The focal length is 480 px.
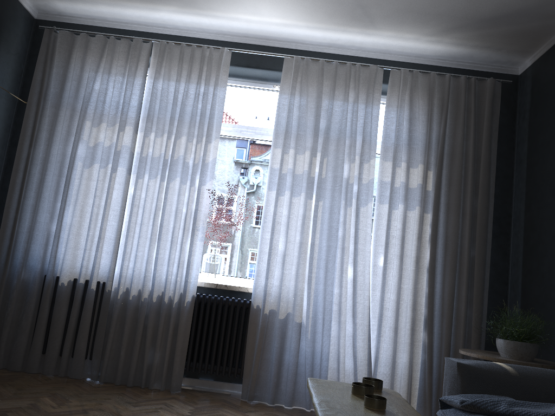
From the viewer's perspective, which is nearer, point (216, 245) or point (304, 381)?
point (304, 381)

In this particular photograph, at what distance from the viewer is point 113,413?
2889mm

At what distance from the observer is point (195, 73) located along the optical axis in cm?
401

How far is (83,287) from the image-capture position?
3752 mm

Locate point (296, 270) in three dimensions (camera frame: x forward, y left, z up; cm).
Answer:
(375, -15, -43)

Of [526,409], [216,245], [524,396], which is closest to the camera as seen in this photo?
[526,409]

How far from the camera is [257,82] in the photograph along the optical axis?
4386 millimetres

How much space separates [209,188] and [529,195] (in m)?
2.53

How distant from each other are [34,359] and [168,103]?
7.39 ft

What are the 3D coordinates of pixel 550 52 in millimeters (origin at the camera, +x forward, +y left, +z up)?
(3713, -2112, 1259)

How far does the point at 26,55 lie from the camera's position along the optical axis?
13.8 feet

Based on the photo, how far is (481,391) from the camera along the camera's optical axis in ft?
8.16

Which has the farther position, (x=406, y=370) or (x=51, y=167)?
(x=51, y=167)

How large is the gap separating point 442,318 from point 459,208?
2.84ft

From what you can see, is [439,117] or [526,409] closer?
[526,409]

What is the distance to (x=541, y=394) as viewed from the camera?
8.07 ft

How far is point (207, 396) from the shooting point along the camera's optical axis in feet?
11.8

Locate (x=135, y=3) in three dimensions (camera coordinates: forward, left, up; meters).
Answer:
(3.92, 1.16, 1.73)

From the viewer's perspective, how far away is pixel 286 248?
3.74 meters

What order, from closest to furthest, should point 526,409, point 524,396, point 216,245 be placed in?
point 526,409 < point 524,396 < point 216,245

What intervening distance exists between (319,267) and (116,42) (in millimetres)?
2547

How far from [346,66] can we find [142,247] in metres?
2.22

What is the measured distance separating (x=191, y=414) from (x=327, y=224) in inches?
67.0
